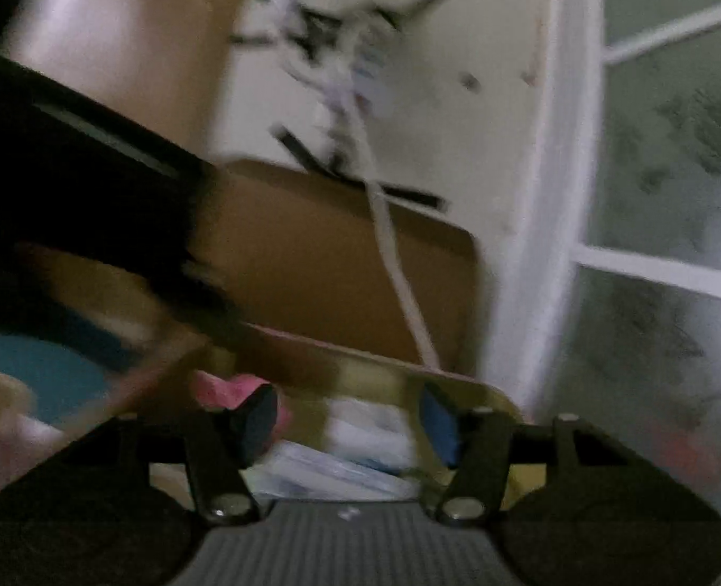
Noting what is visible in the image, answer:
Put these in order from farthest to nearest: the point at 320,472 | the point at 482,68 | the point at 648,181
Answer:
the point at 482,68 > the point at 648,181 > the point at 320,472

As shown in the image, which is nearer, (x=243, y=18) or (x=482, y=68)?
(x=243, y=18)

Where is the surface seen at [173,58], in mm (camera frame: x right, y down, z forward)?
(-225, -287, 379)

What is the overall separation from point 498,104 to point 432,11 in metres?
0.157

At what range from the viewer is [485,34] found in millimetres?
439

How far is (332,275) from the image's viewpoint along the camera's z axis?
0.426m

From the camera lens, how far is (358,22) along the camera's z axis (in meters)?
0.359

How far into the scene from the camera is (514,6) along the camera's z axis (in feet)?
1.429

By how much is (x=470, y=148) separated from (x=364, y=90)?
6.63 inches

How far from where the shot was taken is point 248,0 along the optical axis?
38.5cm

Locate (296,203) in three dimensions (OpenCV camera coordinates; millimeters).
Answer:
(-69, -98, 417)

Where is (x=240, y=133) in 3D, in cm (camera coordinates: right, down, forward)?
(-13.9, -18.6, 41.8)

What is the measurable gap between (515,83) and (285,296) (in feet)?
1.367

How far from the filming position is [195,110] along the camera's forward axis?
0.397 meters

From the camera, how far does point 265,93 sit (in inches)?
16.30

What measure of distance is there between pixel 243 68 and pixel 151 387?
1.239ft

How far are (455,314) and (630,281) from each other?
0.204 m

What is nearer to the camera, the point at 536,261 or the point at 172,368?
the point at 172,368

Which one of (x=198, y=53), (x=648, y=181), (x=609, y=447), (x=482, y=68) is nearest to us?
(x=609, y=447)

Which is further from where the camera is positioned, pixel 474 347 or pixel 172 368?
pixel 474 347

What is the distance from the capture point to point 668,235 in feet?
0.928

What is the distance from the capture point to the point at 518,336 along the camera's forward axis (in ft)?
1.548

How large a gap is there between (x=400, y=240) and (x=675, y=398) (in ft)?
1.062
